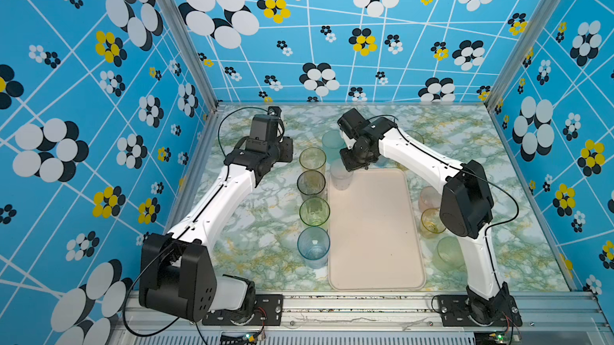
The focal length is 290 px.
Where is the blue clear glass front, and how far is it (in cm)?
(313, 246), 85.5 cm
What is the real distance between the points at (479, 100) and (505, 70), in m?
0.18
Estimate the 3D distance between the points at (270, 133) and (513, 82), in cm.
96.5
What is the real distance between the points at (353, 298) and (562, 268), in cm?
63.0
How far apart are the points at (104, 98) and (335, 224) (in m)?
0.70
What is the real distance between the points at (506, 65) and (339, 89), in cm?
65.0
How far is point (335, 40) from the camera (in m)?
1.05
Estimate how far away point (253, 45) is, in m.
1.06
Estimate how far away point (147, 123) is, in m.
0.85
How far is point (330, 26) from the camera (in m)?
1.01
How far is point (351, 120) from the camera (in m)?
0.74
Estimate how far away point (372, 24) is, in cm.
99.7
